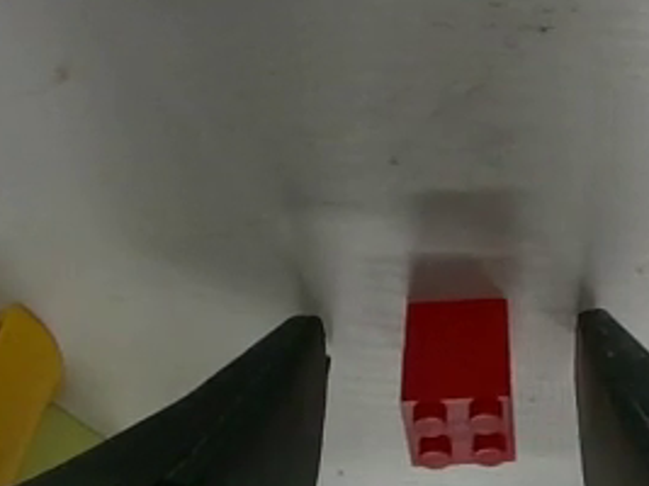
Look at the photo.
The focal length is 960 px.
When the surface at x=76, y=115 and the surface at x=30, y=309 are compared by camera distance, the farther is the surface at x=30, y=309.
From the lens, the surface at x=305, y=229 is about 5.6 inches away.
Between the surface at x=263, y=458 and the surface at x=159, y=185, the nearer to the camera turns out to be the surface at x=263, y=458.
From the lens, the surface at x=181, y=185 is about 5.4 inches away.
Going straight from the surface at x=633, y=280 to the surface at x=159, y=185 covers 2.8 inches.
